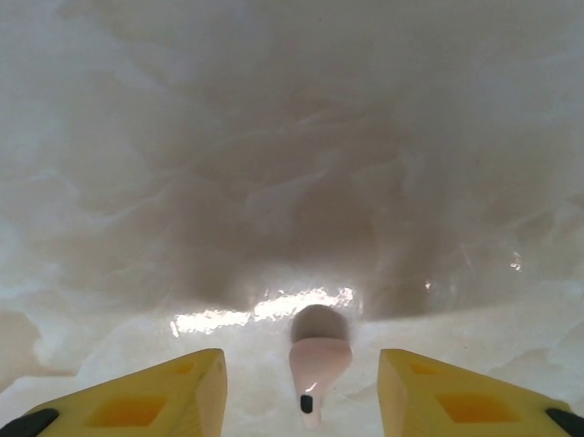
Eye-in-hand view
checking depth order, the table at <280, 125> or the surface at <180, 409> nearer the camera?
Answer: surface at <180, 409>
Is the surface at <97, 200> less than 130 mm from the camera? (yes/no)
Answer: Yes.
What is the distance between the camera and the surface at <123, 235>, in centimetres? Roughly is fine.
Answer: 10
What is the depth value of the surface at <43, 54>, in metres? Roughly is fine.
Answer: 0.09
